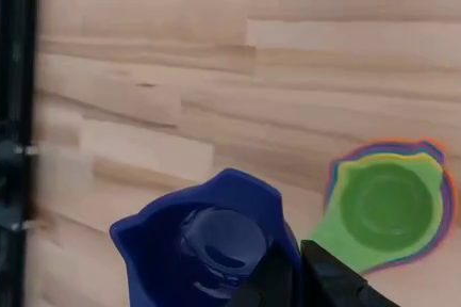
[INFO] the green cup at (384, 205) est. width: 68 mm.
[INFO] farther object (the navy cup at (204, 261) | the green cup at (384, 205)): The green cup.
